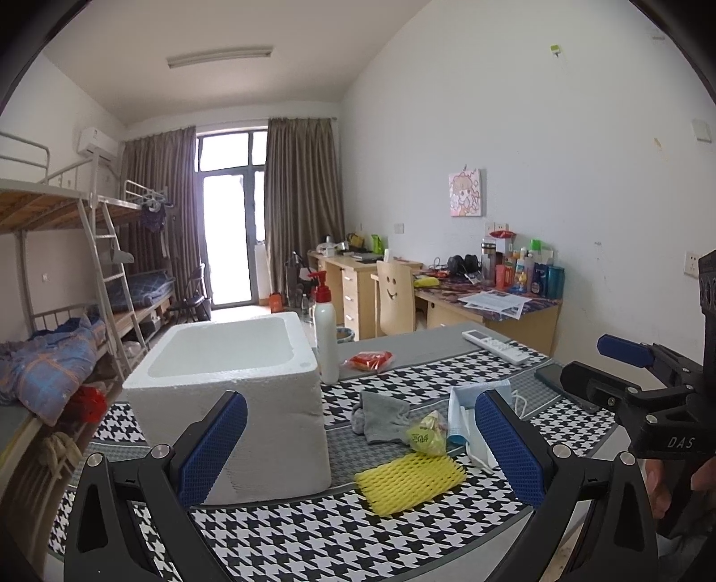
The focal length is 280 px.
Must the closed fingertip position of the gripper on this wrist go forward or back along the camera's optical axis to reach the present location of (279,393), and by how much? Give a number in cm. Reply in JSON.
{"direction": "forward", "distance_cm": 7.7}

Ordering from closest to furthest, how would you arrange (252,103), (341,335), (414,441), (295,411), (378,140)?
(295,411), (414,441), (341,335), (378,140), (252,103)

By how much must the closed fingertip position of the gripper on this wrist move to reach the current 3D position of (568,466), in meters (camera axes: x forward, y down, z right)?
(-0.078, 0.010, 0.060)

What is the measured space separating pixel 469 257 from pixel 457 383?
3.806ft

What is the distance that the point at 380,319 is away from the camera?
1.640 metres

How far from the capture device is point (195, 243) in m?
3.210

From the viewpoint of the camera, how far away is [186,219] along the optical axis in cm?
305.7

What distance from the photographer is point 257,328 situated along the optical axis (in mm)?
340

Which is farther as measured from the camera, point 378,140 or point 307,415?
point 378,140

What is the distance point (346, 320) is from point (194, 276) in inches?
68.09

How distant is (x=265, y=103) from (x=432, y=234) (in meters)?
3.343

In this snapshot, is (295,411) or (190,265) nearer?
(295,411)

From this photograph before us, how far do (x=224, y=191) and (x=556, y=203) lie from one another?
3927 millimetres

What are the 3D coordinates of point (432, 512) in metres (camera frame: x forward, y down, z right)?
(0.224, 0.209, 0.074)

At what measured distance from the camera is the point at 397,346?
0.635 metres

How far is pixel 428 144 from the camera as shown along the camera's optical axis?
5.897ft

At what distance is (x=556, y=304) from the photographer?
97.1 cm

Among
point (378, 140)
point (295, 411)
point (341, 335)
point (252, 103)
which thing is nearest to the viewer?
point (295, 411)

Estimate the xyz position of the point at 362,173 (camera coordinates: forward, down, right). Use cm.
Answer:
(303.2, -167.0, 1.9)

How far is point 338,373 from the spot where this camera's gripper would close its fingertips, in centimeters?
37.0

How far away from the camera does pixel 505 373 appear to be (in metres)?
0.491

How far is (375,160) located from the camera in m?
2.676

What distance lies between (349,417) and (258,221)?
385.6 centimetres

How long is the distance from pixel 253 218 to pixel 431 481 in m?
4.030

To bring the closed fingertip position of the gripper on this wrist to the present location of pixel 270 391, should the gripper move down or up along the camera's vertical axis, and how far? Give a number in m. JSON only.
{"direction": "down", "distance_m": 0.028}

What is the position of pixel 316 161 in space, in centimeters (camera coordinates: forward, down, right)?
(354.9, -218.1, -63.9)
